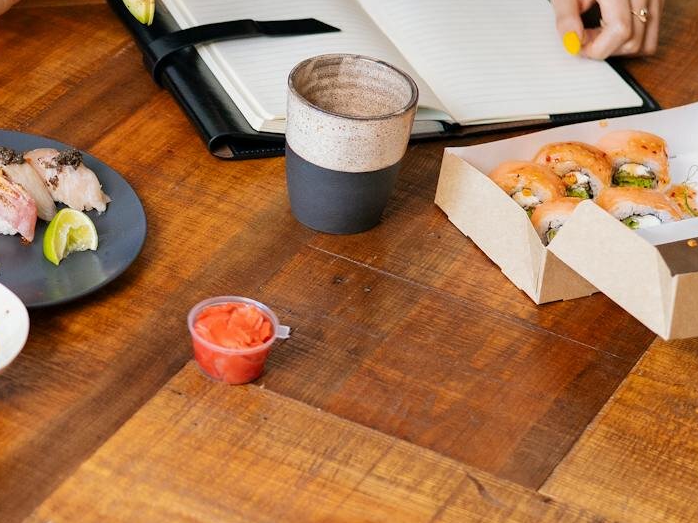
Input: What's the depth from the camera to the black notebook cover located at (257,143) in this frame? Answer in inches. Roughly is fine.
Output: Estimated at 61 in.
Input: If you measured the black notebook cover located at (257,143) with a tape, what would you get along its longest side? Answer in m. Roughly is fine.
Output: I'd guess 0.31 m.
